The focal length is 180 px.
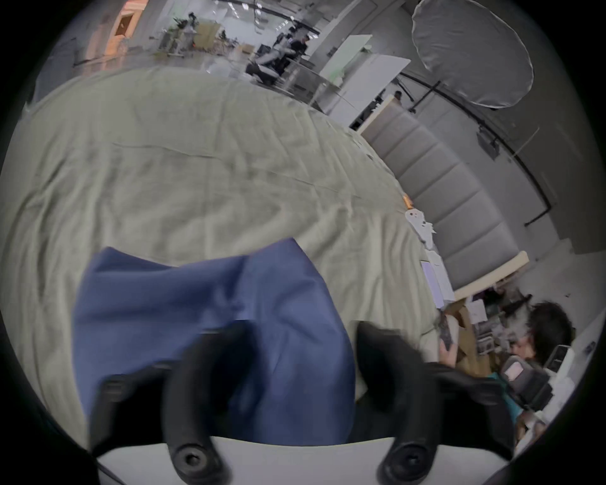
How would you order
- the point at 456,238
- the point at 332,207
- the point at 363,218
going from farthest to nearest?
the point at 456,238
the point at 363,218
the point at 332,207

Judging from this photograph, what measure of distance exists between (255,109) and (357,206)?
0.409 m

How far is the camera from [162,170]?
6.88 inches

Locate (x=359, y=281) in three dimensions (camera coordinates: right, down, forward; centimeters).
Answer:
(9.0, 6.1, 27.4)

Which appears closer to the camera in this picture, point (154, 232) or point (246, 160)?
point (154, 232)

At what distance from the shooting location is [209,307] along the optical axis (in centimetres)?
13.5

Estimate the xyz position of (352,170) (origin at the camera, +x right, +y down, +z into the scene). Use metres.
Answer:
(0.155, -0.228, 0.521)

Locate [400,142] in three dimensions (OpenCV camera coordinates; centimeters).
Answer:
(53.1, -55.5, 79.4)

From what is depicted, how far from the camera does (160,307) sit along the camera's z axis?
109mm

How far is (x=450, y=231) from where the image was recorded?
1.980 ft

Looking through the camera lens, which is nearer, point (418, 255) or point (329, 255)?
point (329, 255)

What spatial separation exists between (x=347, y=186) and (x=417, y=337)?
0.388 metres

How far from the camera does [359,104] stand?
2.144 meters

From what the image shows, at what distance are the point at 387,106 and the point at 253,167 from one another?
1.119 m

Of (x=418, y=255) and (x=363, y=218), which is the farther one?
(x=418, y=255)

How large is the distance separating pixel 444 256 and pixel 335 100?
3561mm

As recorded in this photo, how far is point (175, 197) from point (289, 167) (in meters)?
0.225

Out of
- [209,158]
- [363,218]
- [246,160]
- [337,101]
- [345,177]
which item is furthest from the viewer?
[337,101]

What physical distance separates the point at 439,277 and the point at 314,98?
3934 mm

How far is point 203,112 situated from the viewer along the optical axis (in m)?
0.287

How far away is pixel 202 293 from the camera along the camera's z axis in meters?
0.137

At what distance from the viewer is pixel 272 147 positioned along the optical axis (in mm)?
342

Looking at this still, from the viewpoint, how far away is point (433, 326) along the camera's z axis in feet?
1.155
